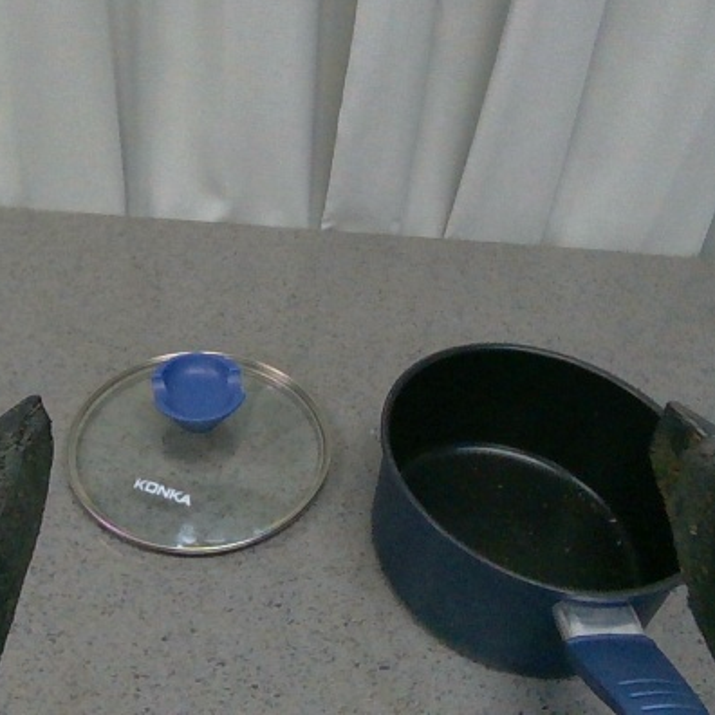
**With depth held fixed, what translation aligns the gripper with the lidless pot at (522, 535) (millimeters)?**
right by 135mm and down by 271mm

**remaining fingertip advance to the lidless pot (millimeters)?**
219mm

